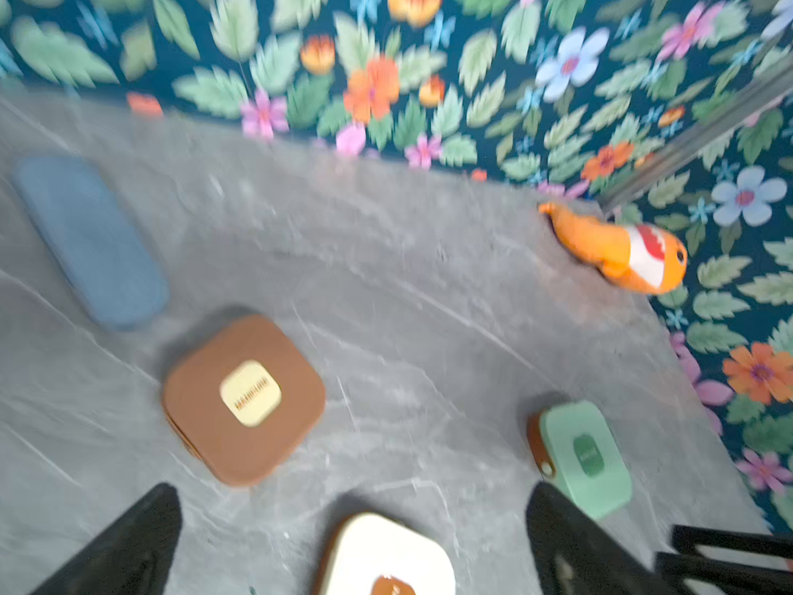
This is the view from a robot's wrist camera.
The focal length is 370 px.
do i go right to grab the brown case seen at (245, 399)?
nope

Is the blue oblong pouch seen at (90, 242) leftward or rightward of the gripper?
left

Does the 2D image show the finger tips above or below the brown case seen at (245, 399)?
below

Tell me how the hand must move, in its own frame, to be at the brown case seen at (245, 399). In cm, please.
9.1 centimeters to the left, 11.2 centimeters down, 16.1 centimeters forward

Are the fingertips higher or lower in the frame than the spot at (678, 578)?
higher

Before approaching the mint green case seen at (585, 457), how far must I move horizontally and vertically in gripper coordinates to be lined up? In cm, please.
25.4 centimeters to the right, 25.1 centimeters down

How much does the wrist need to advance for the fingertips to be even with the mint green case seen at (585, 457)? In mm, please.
226 millimeters

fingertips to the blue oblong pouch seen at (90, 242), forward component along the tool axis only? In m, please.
0.213 meters

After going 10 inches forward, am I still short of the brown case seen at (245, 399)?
nope

